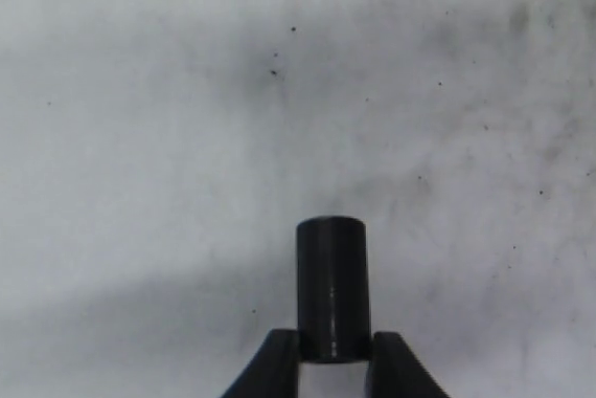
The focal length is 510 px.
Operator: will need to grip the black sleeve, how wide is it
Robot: Close to 0.7 inches.
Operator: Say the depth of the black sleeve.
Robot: Approximately 4.5 inches.
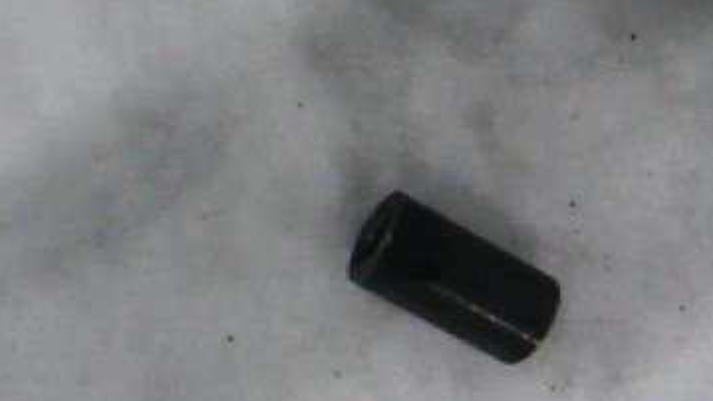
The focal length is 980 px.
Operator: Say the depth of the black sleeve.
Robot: Approximately 6.3 inches.
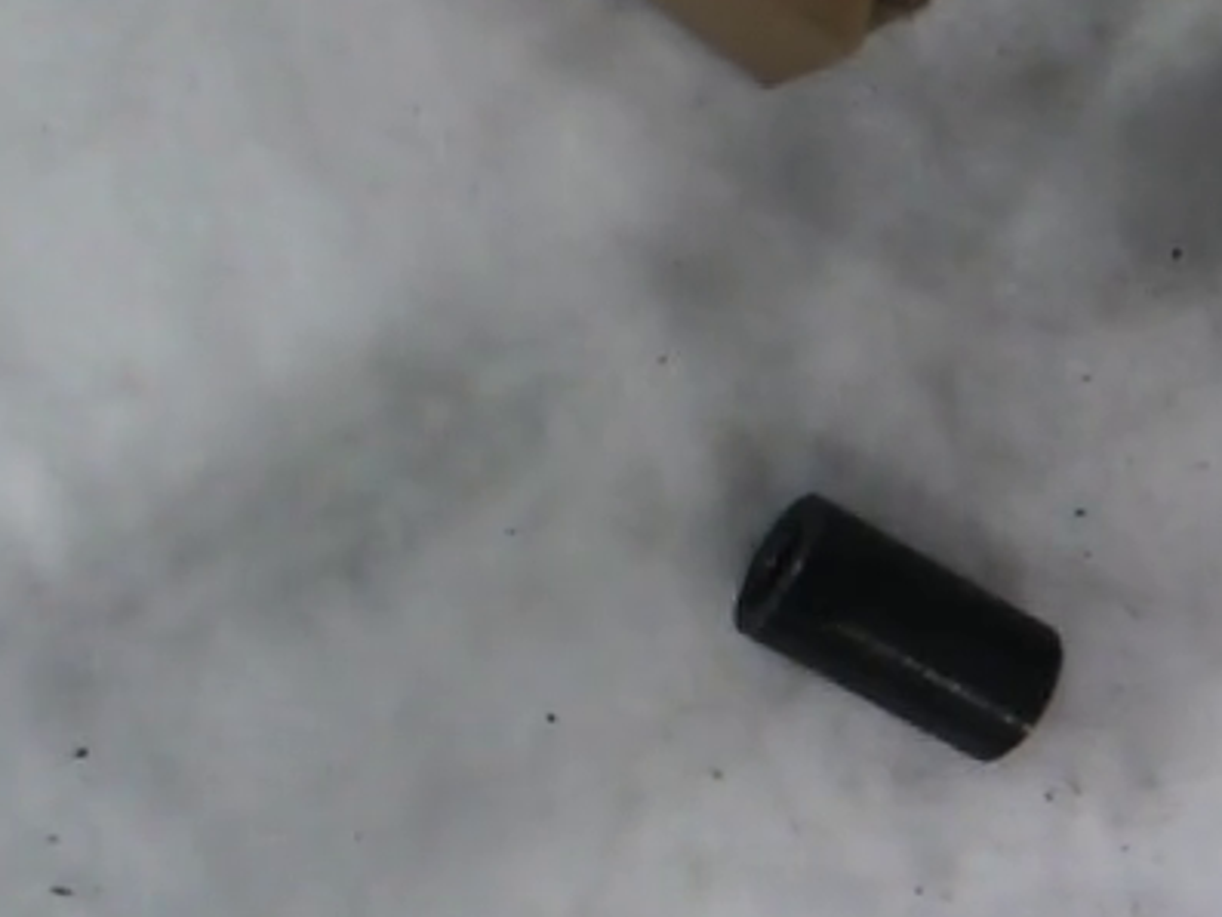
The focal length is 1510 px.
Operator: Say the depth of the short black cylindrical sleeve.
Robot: Approximately 6.3 inches.
